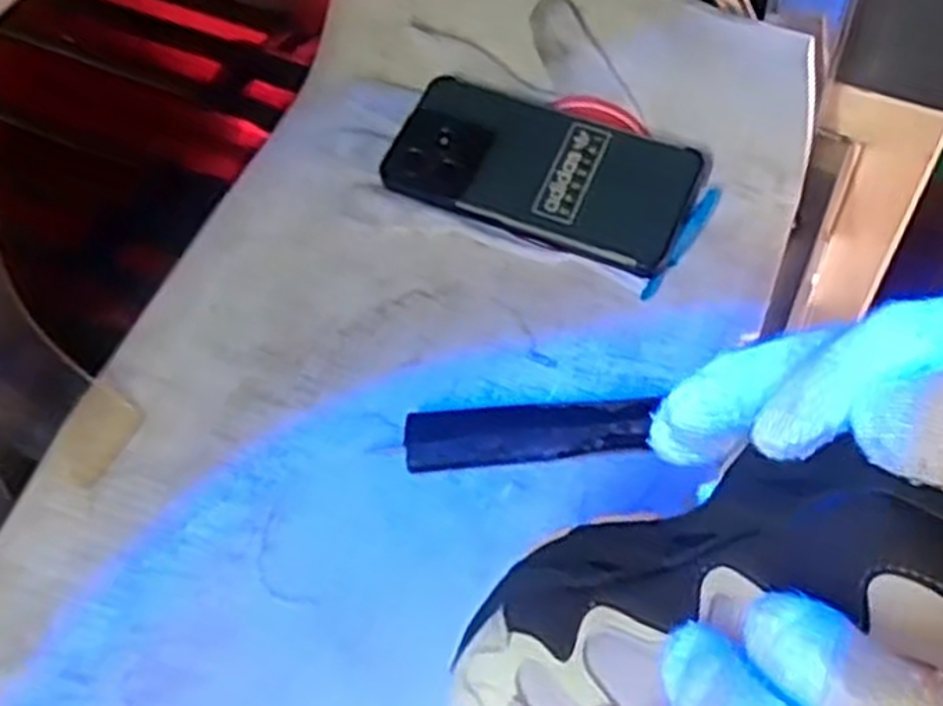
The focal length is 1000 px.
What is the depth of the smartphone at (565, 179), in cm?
54.2
